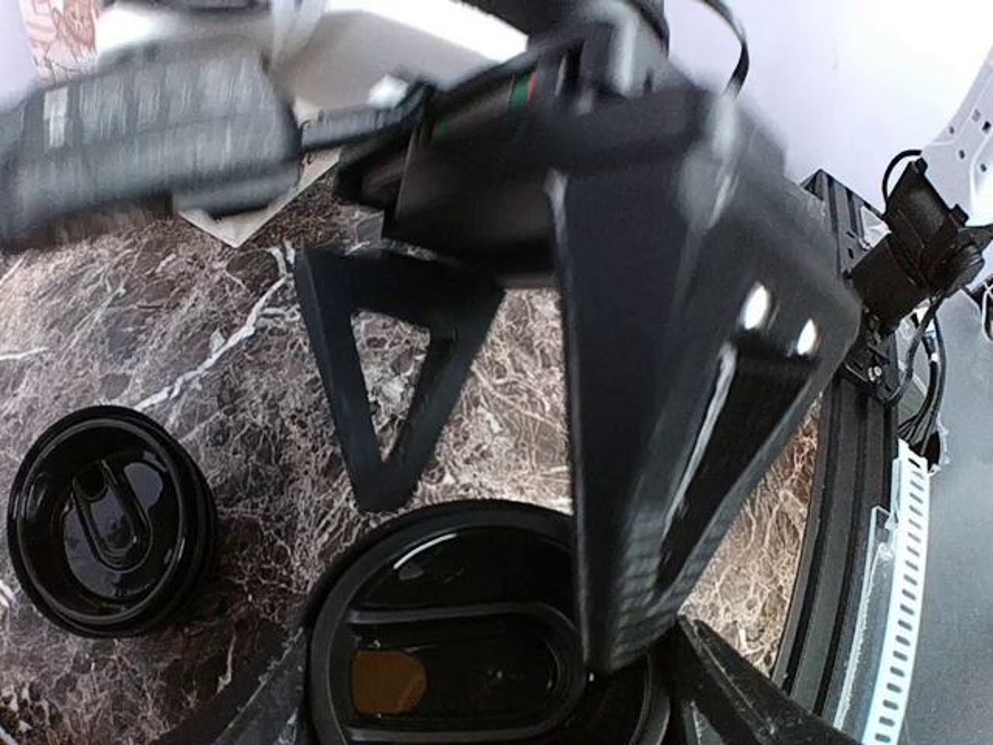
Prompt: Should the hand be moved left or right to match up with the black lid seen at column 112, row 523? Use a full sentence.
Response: The side of the gripper that the black lid seen at column 112, row 523 is on is the left.

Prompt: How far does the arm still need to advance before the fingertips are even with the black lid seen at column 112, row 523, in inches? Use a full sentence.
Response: Depth-wise, along the approach, the black lid seen at column 112, row 523 lies in front of the fingers by 2.7in.

